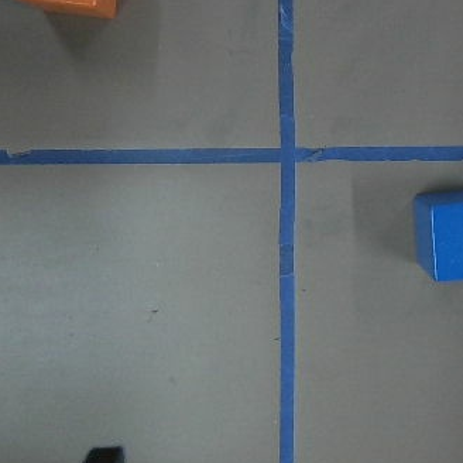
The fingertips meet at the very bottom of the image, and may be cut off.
Question: What lateral and vertical jog brings the TCP onto the line toward the blue block?
a: right: 4.1 inches, down: 1.1 inches b: right: 4.1 inches, up: 1.1 inches c: left: 4.1 inches, down: 1.1 inches d: left: 4.1 inches, up: 1.1 inches
Answer: b

Question: Along the approach direction, how far is the blue block past the fingertips?
a: 9.7 inches b: 36.7 inches c: 5.0 inches d: 18.9 inches
Answer: a

